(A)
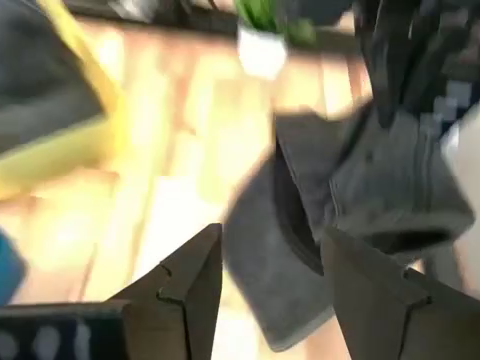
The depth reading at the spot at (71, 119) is 396 millimetres.
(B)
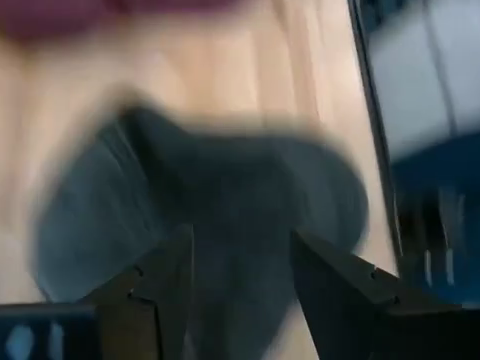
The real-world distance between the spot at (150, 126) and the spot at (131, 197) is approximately 58 millimetres.
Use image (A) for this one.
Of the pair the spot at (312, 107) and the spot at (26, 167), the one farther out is the spot at (312, 107).
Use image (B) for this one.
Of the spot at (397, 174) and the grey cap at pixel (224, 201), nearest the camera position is the grey cap at pixel (224, 201).
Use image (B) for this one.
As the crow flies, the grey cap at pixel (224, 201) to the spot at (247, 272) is 57 millimetres.
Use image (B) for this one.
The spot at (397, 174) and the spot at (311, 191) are 113 millimetres apart.
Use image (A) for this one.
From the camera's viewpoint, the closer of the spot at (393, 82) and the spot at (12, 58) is the spot at (393, 82).
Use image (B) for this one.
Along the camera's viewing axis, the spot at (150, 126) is 244 millimetres out.
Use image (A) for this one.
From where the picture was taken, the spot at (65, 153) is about 361 millimetres away.
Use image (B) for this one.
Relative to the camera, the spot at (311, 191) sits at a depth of 294 millimetres.
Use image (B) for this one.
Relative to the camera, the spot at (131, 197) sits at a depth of 223 millimetres.
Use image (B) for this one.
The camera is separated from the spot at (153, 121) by 246 millimetres.
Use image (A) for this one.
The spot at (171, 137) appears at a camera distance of 415 millimetres.
